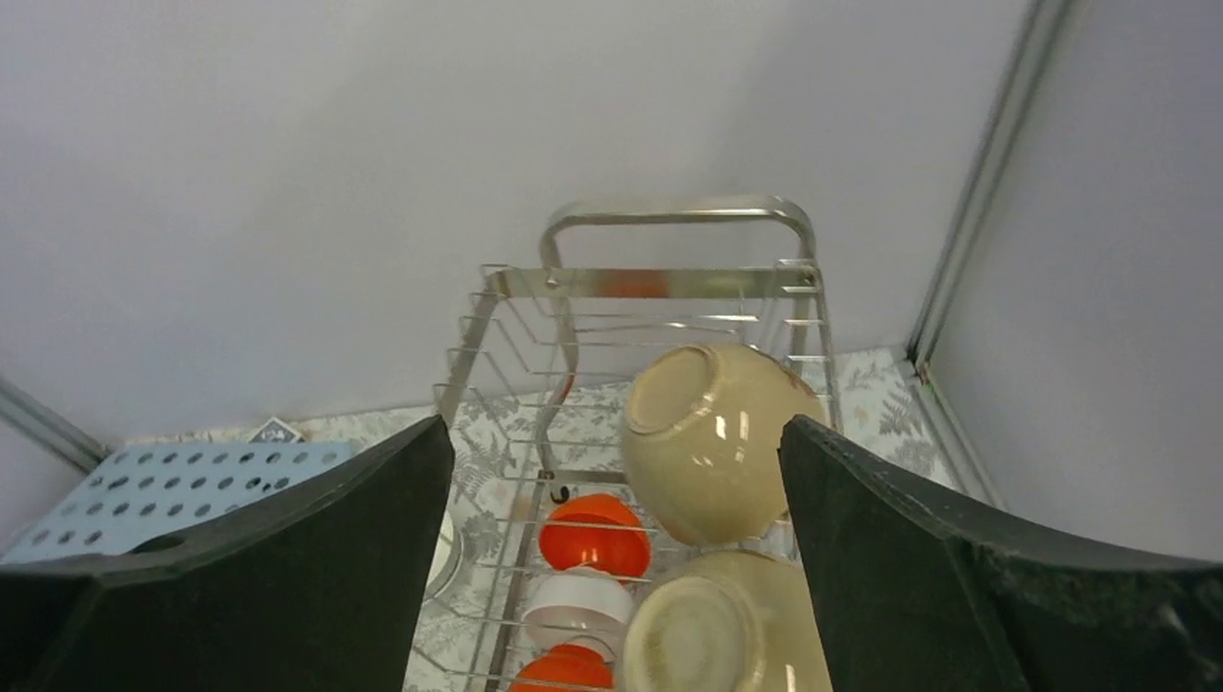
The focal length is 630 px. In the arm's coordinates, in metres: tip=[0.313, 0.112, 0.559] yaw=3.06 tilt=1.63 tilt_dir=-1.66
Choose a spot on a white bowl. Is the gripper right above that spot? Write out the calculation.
White bowl: at (579, 606)
Spot straight below the gripper: (654, 632)
Offset right in the image ≈ -0.079 m
Offset up in the image ≈ 0.120 m
Image right, in the arm's axes = (cos(yaw), sin(yaw)) = (cos(3.06), sin(3.06)) = (-0.997, 0.082)
Image up, in the arm's axes = (-sin(yaw), cos(yaw)) = (-0.082, -0.997)
Move = offset right × image right + offset up × image up = -0.079 × (-0.997, 0.082) + 0.120 × (-0.082, -0.997) = (0.069, -0.126) m
New position = tip + move = (0.313, 0.112) + (0.069, -0.126) = (0.382, -0.014) m
Distance to move = √(0.069² + (-0.126)²) = 0.144 m
Lined up (within 0.02 m)? 0.144 ≥ 0.02, so no
